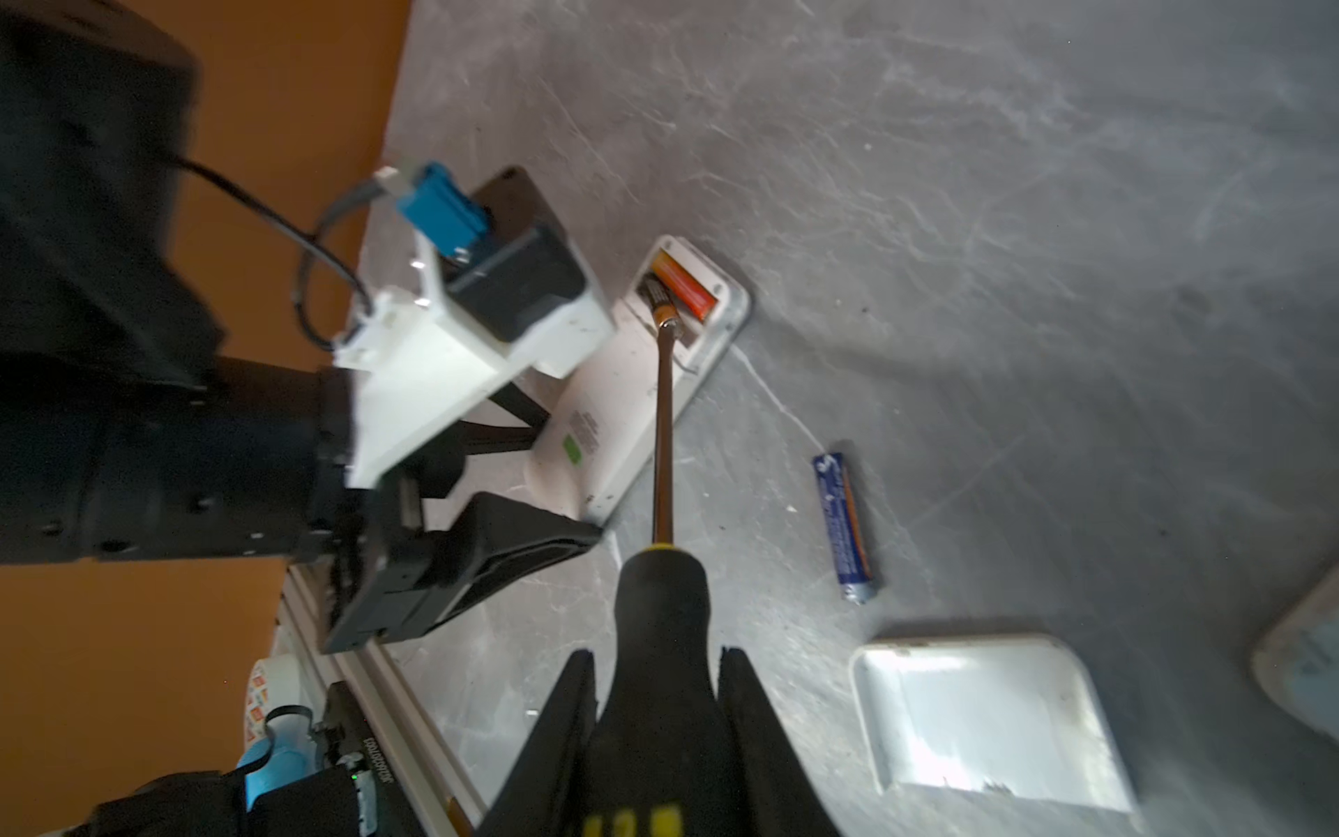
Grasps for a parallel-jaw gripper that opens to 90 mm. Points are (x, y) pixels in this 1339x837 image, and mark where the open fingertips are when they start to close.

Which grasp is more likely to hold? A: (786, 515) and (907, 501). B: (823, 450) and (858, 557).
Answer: A

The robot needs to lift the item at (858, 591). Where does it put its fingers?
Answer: [[787, 531], [916, 518]]

